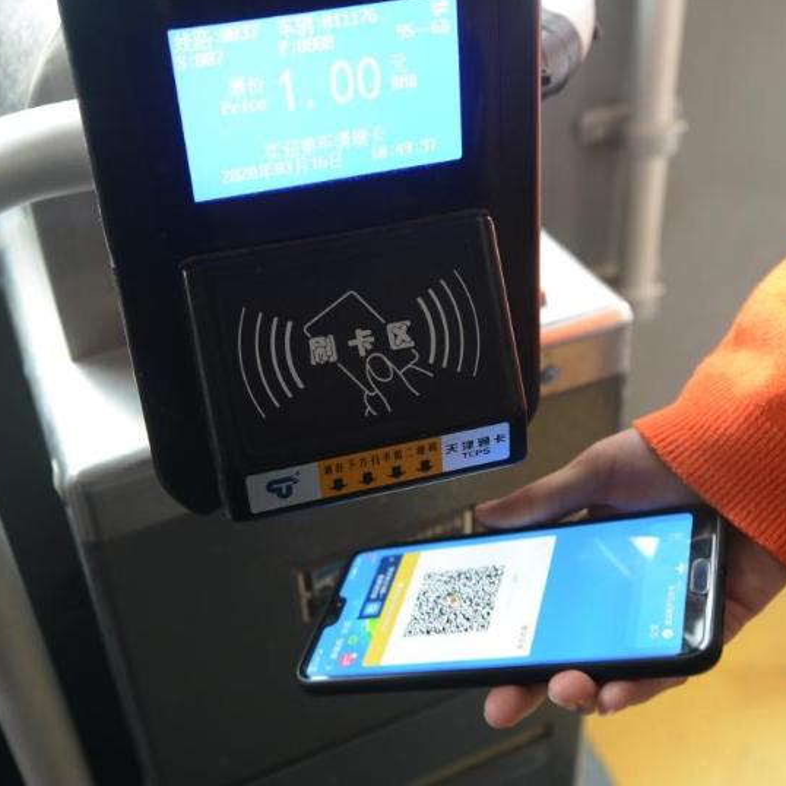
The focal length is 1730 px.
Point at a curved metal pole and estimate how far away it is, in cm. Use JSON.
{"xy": [656, 50], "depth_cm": 89.0}
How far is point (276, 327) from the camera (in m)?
0.54
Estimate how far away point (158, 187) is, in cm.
52.3
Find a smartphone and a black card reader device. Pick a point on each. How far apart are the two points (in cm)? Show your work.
Smartphone: at (526, 605), depth ≈ 63.8 cm
Black card reader device: at (316, 140), depth ≈ 53.4 cm
Offset in the image plane ≈ 17.5 cm
Depth offset = 63.8 − 53.4 = 10.4 cm
Distance = √(offset in the image plane² + depth offset²) = √(17.5² + 10.4²) = 20.4 cm
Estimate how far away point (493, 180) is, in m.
0.56
